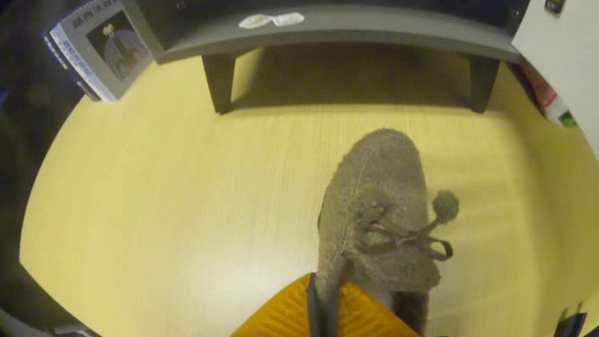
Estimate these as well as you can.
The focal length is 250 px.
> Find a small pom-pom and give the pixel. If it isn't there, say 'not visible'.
column 444, row 205
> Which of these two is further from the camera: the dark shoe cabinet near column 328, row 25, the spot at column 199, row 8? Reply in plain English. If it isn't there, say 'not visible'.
From the camera's viewpoint, the farther of the dark shoe cabinet near column 328, row 25 and the spot at column 199, row 8 is the spot at column 199, row 8.
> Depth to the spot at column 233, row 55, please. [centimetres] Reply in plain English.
The spot at column 233, row 55 lies at roughly 24.5 cm from the camera.
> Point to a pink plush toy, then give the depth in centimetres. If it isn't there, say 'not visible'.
not visible
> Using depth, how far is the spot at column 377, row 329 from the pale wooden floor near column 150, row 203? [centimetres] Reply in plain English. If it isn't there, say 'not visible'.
The estimated distance from the pale wooden floor near column 150, row 203 to the spot at column 377, row 329 is 25.7 cm.
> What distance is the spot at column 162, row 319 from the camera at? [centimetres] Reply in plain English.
In this image, the depth of the spot at column 162, row 319 is roughly 17.8 cm.
